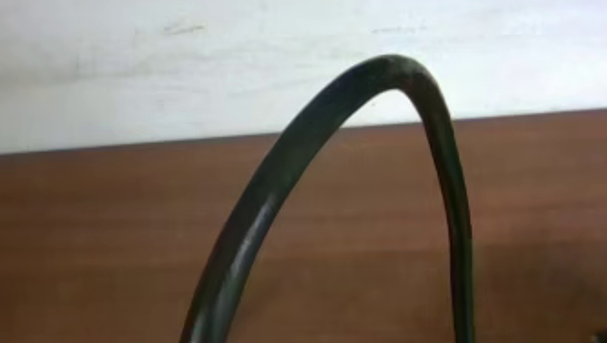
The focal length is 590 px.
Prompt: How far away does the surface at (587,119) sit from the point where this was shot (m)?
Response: 0.696

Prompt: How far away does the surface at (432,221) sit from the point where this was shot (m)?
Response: 0.629

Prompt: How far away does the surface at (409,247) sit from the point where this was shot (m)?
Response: 0.615

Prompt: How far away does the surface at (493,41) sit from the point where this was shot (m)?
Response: 0.591

